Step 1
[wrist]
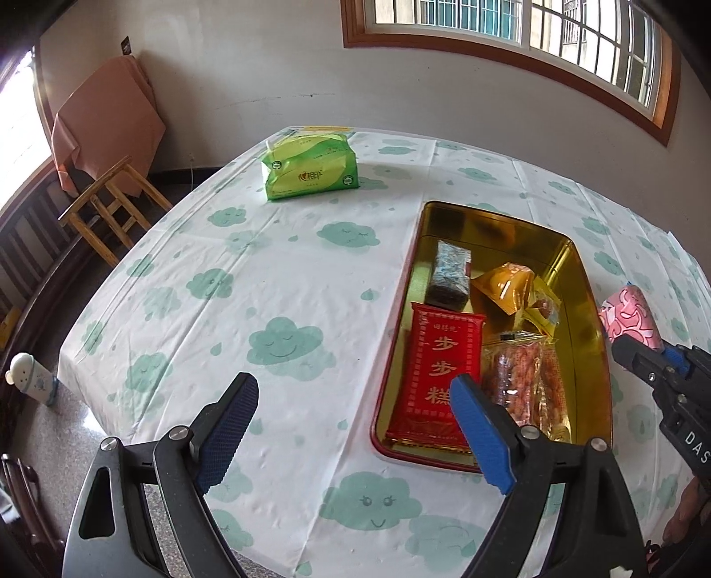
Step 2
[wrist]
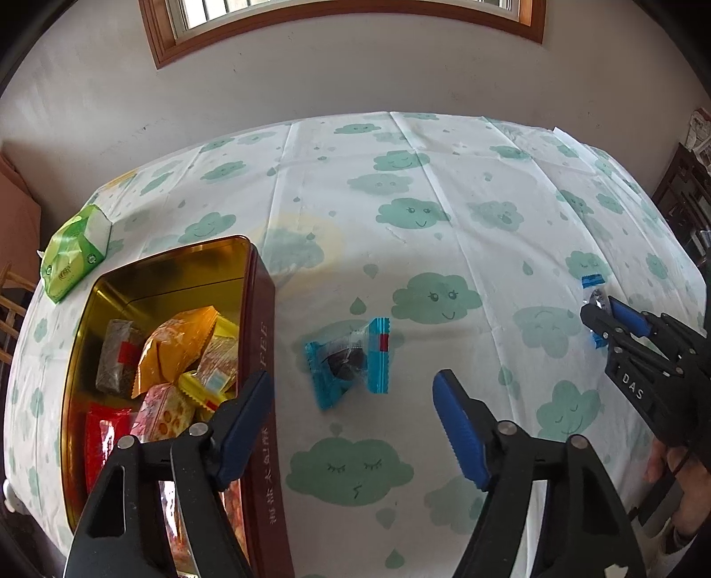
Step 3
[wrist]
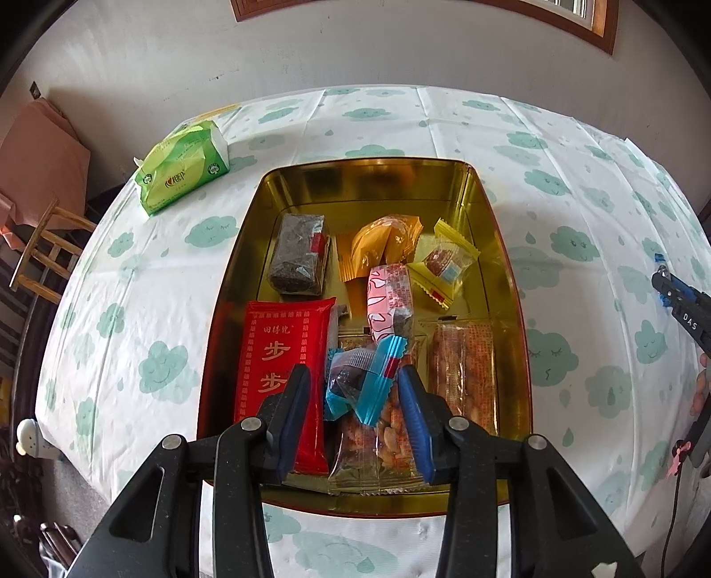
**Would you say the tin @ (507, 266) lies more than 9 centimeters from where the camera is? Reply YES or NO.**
YES

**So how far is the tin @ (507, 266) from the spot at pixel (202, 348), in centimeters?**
22.9 centimeters

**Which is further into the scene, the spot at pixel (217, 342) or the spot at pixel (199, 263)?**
The spot at pixel (199, 263)

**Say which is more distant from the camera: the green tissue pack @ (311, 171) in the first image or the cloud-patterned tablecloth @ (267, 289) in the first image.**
The green tissue pack

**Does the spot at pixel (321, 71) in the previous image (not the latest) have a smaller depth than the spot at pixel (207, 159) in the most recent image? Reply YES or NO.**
NO

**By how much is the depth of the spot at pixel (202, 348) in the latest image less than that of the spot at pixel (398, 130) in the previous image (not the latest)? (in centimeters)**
14.6 centimeters

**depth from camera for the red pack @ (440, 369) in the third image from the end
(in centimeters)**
17.5 centimeters

